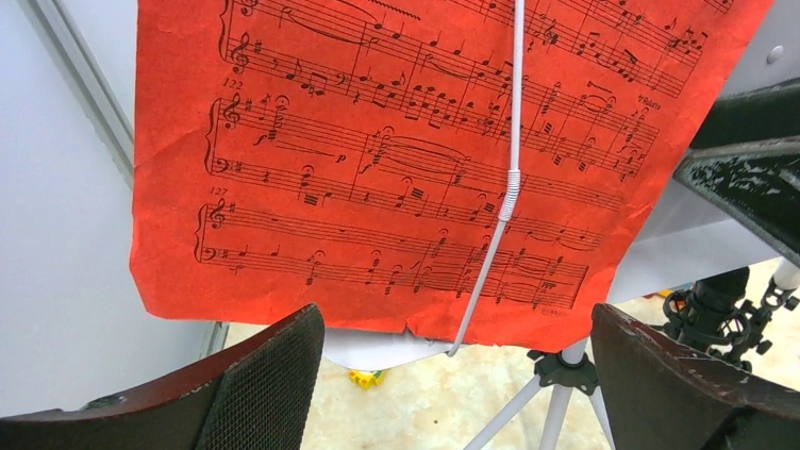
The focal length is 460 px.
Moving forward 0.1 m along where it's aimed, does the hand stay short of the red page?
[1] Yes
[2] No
2
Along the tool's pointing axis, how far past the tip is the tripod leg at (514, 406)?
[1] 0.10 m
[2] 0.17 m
1
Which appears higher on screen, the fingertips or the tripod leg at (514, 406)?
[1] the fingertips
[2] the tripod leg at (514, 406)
1
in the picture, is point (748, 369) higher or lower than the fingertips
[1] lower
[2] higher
1
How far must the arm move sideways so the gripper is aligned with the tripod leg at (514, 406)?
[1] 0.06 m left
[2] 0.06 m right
2
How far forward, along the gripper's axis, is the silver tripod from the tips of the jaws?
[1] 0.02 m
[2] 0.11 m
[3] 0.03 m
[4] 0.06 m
2
